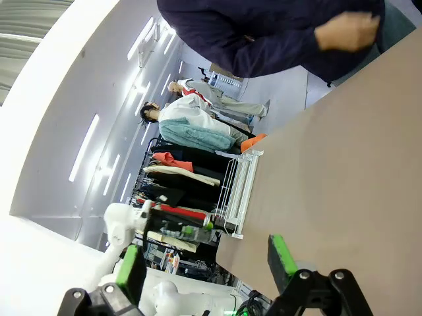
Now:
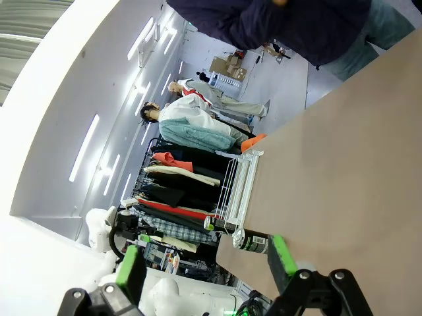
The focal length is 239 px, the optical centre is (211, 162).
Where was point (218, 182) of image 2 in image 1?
[218, 181]
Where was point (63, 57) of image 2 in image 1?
[63, 57]
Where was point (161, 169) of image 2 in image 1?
[161, 169]
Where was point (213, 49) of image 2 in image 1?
hidden
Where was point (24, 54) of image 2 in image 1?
[24, 54]
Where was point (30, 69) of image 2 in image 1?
[30, 69]
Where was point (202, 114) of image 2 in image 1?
[201, 114]
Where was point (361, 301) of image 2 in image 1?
on the gripper
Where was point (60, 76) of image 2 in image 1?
[60, 75]
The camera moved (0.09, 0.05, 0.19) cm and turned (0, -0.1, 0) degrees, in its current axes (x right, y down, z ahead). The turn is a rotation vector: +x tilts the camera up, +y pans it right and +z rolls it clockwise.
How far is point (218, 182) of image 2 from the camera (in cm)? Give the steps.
Same point in image 1: (218, 181)
Lens distortion: small
Corrected for the turn = (218, 181) rotated by (0, 0.1, 0) degrees = (218, 181)
Parallax in y = 181 - 182 = -1 px, too small to triangulate
Depth by eye ≈ 197.9 cm
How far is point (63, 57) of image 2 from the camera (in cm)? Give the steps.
Same point in image 1: (63, 57)
Lens distortion: too large to triangulate
Depth by eye ≈ 200.1 cm
